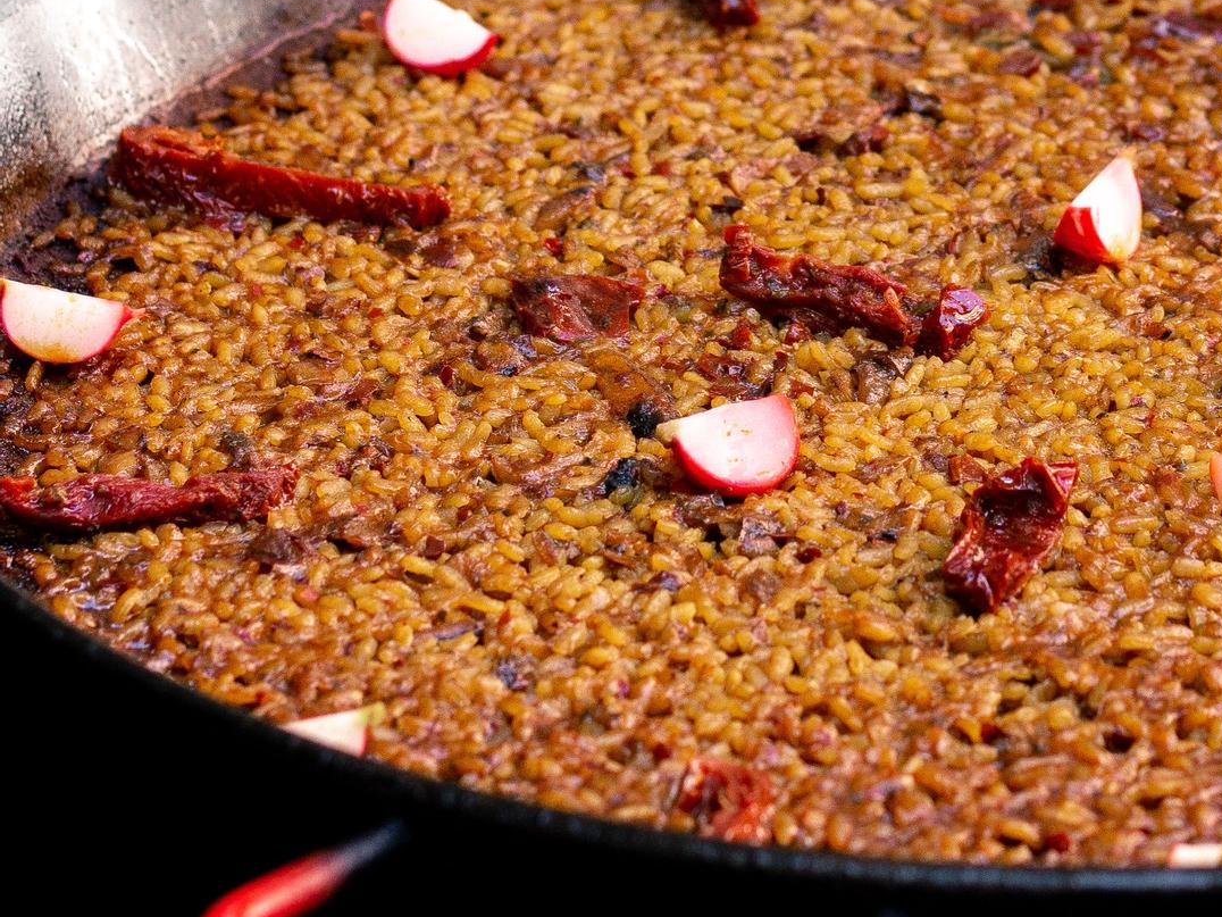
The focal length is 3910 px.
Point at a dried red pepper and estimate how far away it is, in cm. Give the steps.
Pixel: (259, 183)
Edges: (114, 158), (445, 215)
Span in the image = sqrt((445 - 114)^2 + (215 - 158)^2) = 336 px
True span: about 8.1 cm
Distance from the camera = focal length * true span / span in the image = 3910 * 8.1 / 336 = 94.3 cm
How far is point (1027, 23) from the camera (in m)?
1.03
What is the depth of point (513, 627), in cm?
81.9
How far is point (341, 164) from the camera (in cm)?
96.8
